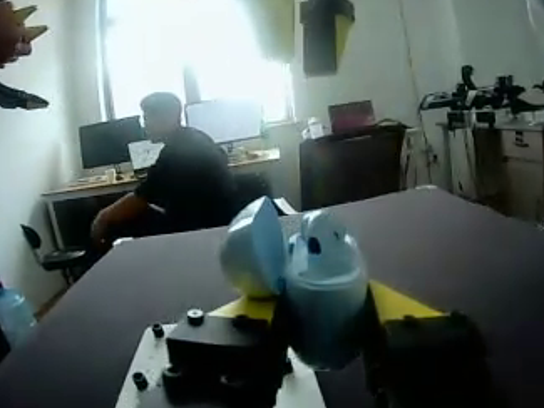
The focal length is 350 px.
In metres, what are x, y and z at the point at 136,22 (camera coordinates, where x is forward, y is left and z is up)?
(2.478, 1.175, 1.429)

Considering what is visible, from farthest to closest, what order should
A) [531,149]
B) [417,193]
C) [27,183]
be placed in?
[27,183]
[531,149]
[417,193]

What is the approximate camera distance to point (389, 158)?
1352mm

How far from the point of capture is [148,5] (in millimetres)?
2443

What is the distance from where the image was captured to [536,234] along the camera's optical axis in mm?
362

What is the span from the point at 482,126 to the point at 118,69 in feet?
8.955

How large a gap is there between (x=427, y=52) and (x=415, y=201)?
265.4 cm

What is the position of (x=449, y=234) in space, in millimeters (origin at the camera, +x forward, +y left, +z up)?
(445, -243, -49)

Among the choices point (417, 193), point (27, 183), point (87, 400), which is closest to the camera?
point (87, 400)

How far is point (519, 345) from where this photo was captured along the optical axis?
0.677 ft

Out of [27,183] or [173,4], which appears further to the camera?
[173,4]

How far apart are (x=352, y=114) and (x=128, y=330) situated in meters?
2.389

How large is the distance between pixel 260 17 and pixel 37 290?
2500 mm

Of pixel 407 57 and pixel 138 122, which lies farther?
pixel 407 57

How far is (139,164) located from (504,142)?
2166 mm

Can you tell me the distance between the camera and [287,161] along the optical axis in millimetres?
2666

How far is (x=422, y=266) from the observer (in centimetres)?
38.0

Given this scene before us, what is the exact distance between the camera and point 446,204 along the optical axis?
0.568m

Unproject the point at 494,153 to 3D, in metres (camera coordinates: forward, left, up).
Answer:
(1.756, -1.299, 0.267)

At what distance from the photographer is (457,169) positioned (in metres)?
2.301

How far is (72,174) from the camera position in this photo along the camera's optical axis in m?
2.507

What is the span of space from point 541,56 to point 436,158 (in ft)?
5.034
